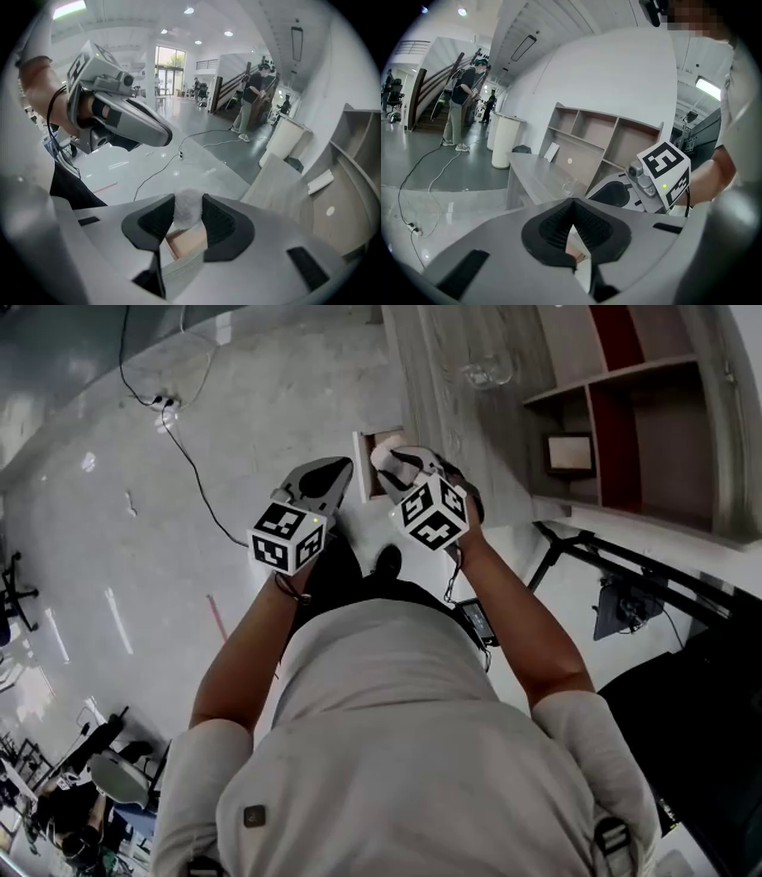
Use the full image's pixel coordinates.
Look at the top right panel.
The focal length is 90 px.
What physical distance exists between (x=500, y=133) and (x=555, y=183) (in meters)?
1.03

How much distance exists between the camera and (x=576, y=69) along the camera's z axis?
2.913 feet

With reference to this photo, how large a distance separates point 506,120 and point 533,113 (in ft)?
1.68

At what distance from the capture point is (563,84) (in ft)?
3.27

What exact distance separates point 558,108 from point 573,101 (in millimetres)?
187

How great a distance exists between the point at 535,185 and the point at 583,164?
1.412 ft

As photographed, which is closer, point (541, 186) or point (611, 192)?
point (611, 192)

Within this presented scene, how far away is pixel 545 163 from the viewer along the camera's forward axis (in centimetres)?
85.8

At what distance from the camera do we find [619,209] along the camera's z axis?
2.78 inches

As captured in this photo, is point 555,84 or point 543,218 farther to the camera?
point 555,84

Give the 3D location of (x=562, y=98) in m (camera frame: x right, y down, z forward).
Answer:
(-0.094, -0.656, 0.979)

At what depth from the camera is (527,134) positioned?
4.657ft

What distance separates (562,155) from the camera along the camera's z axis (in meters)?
0.91

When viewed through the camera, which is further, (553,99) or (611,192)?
(553,99)

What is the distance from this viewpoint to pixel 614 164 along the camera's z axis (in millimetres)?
500

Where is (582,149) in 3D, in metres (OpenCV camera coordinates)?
(0.103, -0.029, 0.779)

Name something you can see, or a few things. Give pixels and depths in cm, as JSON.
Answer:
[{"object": "white bin", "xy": [504, 140], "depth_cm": 104.5}]

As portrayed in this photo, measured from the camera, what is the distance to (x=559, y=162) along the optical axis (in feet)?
3.06
